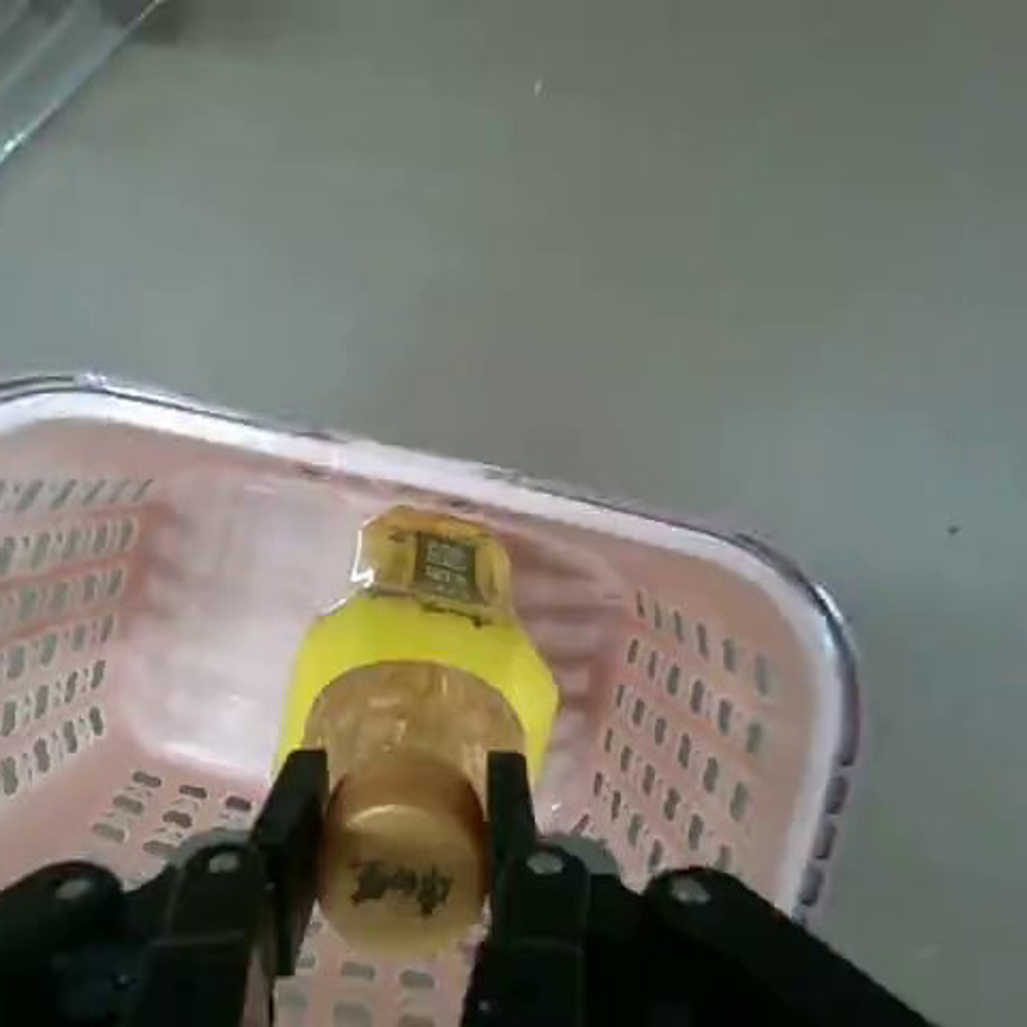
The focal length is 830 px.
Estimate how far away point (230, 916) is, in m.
0.10
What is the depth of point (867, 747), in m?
0.43
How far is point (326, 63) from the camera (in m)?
0.39
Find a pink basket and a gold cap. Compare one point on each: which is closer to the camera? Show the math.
Pink basket: at (90, 565), depth ≈ 35.1 cm
Gold cap: at (403, 839), depth ≈ 13.4 cm
Compare the depths: 13.4 < 35.1
Closer to the camera: gold cap
